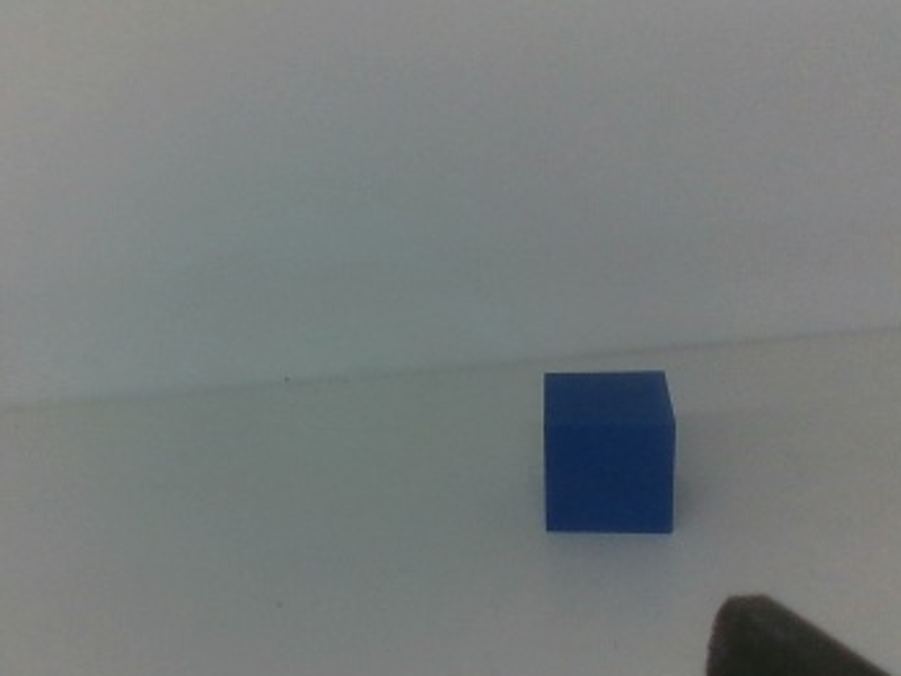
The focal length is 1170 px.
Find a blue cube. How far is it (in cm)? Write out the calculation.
Pixel: (607, 407)
Opposite edges: (609, 374), (609, 532)
Apparent span = 532 - 374 = 158 px
True span ≈ 6.8 cm
Depth = focal length × true span / apparent span = 1170 × 6.8 / 158 = 50.4 cm
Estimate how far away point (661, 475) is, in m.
0.470
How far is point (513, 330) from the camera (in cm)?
65.1
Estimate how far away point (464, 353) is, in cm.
65.8
